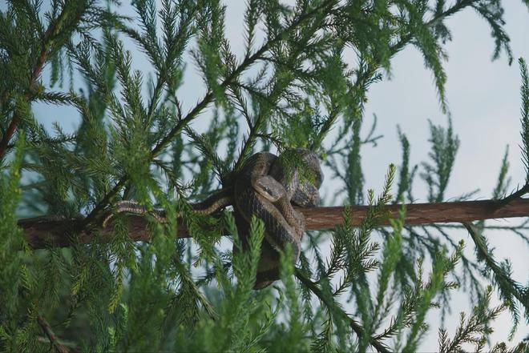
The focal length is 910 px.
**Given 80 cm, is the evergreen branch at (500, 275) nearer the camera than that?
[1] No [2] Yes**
1

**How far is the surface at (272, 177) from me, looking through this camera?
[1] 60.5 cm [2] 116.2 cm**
2

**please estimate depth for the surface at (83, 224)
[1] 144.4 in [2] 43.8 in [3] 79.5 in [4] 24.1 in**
2

